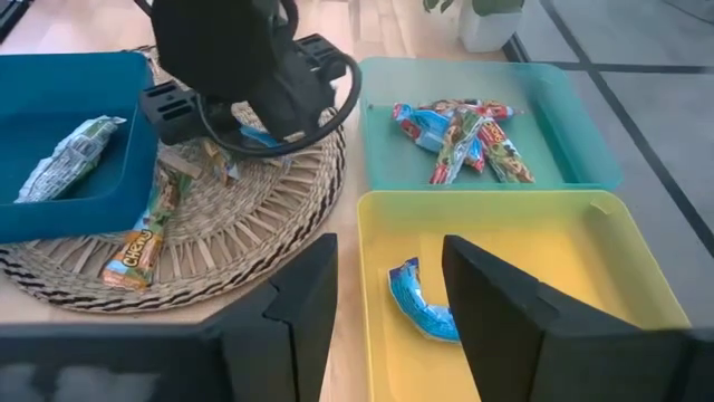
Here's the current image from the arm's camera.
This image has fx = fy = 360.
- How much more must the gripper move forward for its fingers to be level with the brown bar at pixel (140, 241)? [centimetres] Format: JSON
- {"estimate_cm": 18.4}
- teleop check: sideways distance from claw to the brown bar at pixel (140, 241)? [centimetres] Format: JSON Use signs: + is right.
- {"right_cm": -20.0}
